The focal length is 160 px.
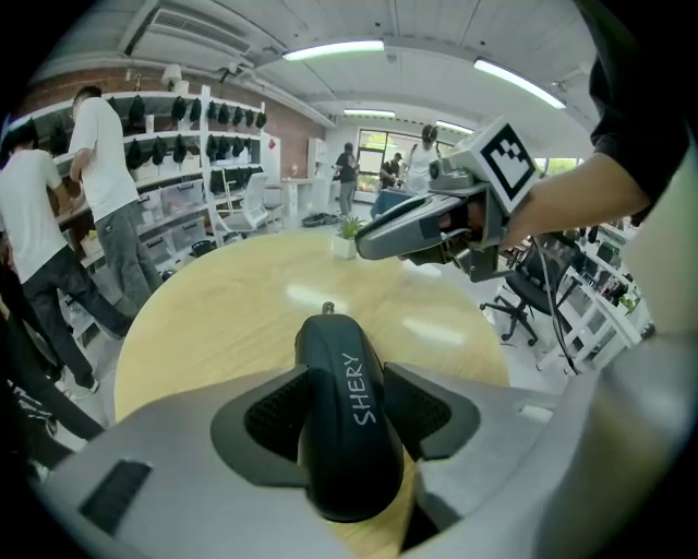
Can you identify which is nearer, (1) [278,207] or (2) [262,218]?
(2) [262,218]

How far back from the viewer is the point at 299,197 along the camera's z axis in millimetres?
4049

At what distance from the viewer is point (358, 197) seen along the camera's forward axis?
5.976 metres

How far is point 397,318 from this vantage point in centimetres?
22.6

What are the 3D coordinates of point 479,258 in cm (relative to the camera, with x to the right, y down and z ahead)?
(14.4, -2.7, 15.3)

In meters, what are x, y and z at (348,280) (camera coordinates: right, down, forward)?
(0.000, -0.005, 0.293)

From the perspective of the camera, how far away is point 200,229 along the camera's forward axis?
1.561 metres

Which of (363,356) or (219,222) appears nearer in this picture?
(363,356)

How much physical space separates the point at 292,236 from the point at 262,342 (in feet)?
1.118

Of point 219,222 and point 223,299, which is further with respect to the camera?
point 219,222

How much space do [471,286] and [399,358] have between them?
2.292m

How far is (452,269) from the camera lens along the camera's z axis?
2.174 m

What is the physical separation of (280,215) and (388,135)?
14.992 feet

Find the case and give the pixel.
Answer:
(347, 420)

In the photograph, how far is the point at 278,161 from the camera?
2.520m

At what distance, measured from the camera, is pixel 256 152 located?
200.9cm

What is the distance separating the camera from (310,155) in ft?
13.960

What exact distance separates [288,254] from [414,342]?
0.299 metres
